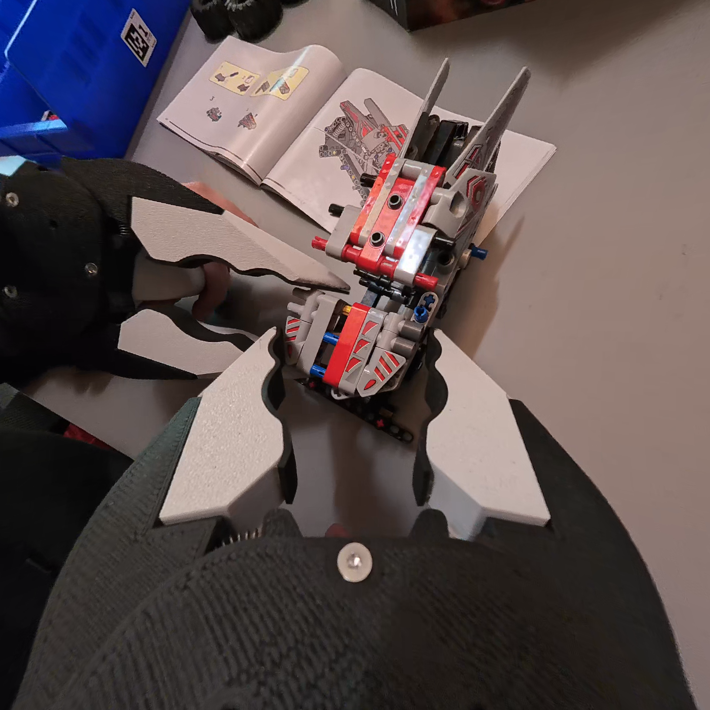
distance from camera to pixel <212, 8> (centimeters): 31.7
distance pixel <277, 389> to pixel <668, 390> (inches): 7.6
